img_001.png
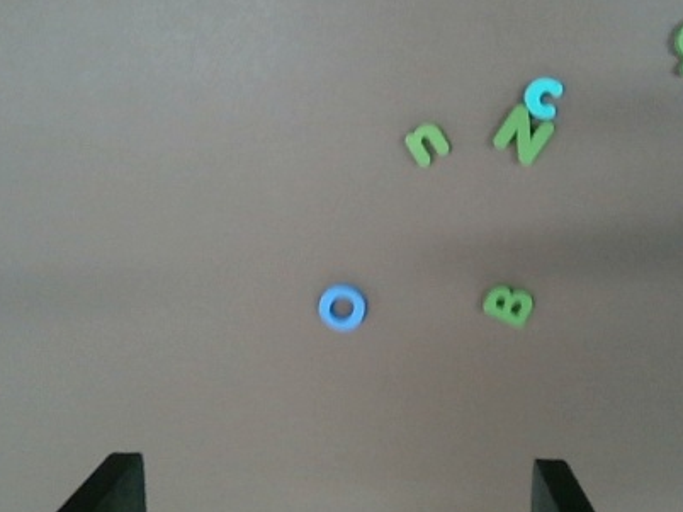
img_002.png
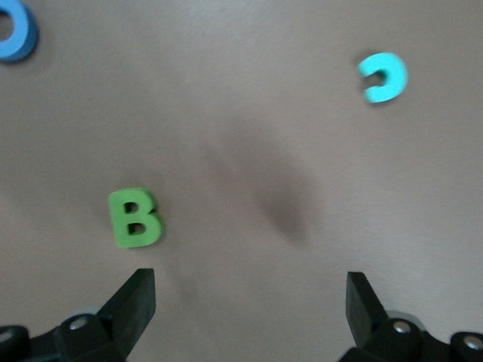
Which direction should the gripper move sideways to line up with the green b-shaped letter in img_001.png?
right
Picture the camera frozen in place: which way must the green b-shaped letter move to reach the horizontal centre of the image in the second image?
right
